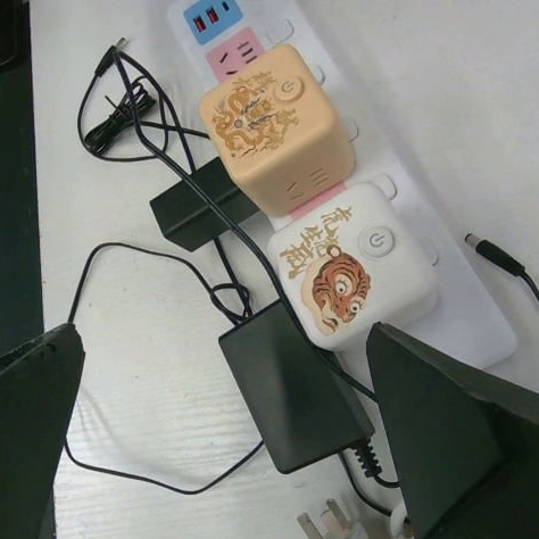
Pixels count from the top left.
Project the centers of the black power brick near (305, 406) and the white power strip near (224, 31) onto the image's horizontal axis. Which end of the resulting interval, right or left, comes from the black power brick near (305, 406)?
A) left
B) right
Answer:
B)
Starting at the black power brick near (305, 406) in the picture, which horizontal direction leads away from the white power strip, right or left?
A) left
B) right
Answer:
B)
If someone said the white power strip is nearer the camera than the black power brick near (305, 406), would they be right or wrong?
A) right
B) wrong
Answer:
B)
